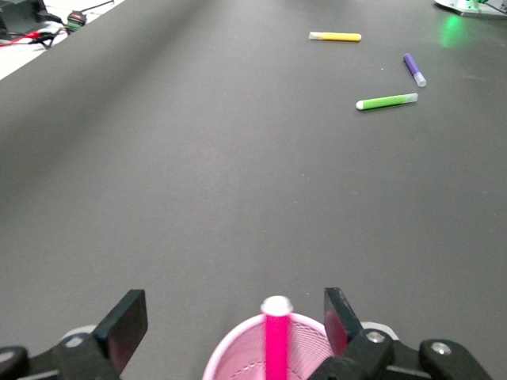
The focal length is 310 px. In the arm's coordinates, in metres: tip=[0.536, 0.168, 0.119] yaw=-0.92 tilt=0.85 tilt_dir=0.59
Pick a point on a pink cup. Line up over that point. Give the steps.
Pink cup: at (230, 366)
Going straight down, the gripper lands at: (235, 334)
Gap right in the image ≈ -0.004 m
Gap up in the image ≈ -0.005 m
Image right, in the arm's axes = (cos(yaw), sin(yaw)) = (cos(-0.92), sin(-0.92)) = (0.606, -0.796)
Image up, in the arm's axes = (-sin(yaw), cos(yaw)) = (0.796, 0.606)
Move = gap right · image right + gap up · image up = -0.004 · (0.606, -0.796) + (-0.005) · (0.796, 0.606) = (-0.006, 0.000) m
Goal = tip + move = (0.536, 0.168) + (-0.006, 0.000) = (0.530, 0.168) m
Distance to move = √((-0.006)² + 0.000²) = 0.006 m
Lined up to begin with (within 0.02 m)? 0.006 < 0.02, so yes
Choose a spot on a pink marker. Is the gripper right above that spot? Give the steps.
Pink marker: at (276, 340)
Going straight down, the gripper lands at: (235, 334)
Gap right in the image ≈ 0.025 m
Gap up in the image ≈ -0.005 m
Image right, in the arm's axes = (cos(yaw), sin(yaw)) = (cos(-0.92), sin(-0.92)) = (0.606, -0.796)
Image up, in the arm's axes = (-sin(yaw), cos(yaw)) = (0.796, 0.606)
Move = gap right · image right + gap up · image up = 0.025 · (0.606, -0.796) + (-0.005) · (0.796, 0.606) = (0.011, -0.023) m
Goal = tip + move = (0.536, 0.168) + (0.011, -0.023) = (0.547, 0.145) m
Distance to move = √(0.011² + (-0.023)²) = 0.025 m
Lined up (within 0.02 m)? 0.025 ≥ 0.02, so no
